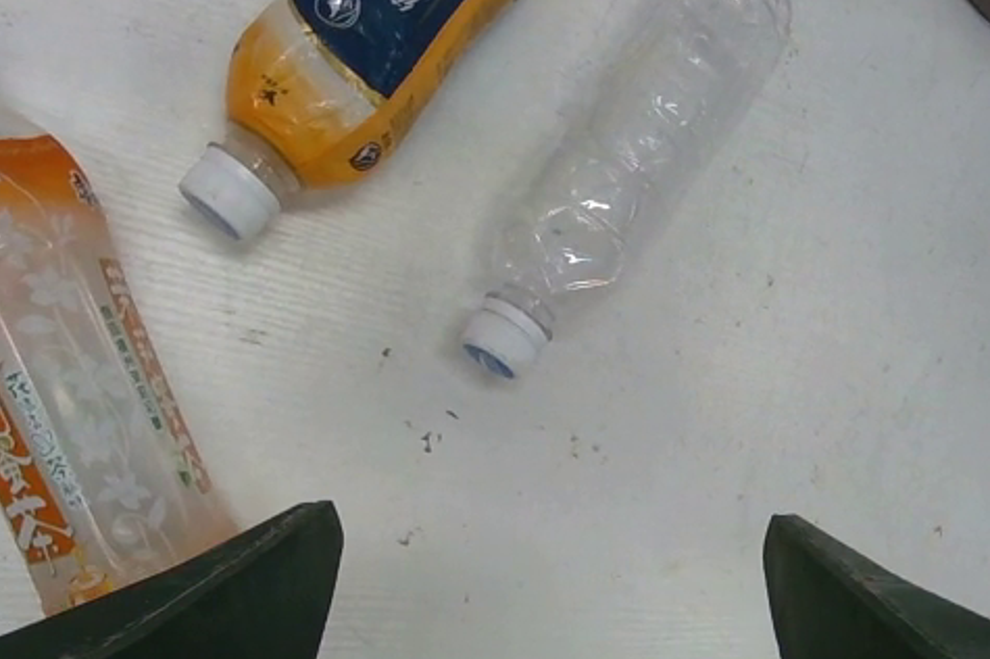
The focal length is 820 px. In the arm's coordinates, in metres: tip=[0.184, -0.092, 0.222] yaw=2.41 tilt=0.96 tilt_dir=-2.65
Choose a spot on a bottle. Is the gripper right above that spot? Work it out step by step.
Bottle: pixel (332, 78)
Spot straight below the gripper: (345, 469)
Error right in the picture ~ -0.016 m
Error up in the picture ~ 0.138 m
Picture right, in the arm's axes = (cos(yaw), sin(yaw)) = (cos(2.41), sin(2.41)) = (-0.744, 0.668)
Picture up, in the arm's axes = (-sin(yaw), cos(yaw)) = (-0.668, -0.744)
Move = error right * picture right + error up * picture up = -0.016 * (-0.744, 0.668) + 0.138 * (-0.668, -0.744) = (-0.080, -0.113) m
New position = tip + move = (0.184, -0.092) + (-0.080, -0.113) = (0.104, -0.205) m
Length of the move = sqrt((-0.080)**2 + (-0.113)**2) = 0.138 m
Lined up (within 0.02 m)? 0.138 >= 0.02, so no
